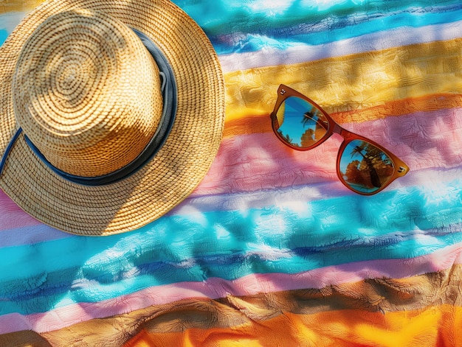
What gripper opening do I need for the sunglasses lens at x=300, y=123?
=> 5.0 cm
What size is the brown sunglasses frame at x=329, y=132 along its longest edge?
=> 13.6 cm
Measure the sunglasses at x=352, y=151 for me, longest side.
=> 13.2 cm
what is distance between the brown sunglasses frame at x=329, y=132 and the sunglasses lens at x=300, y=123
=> 3.0 cm
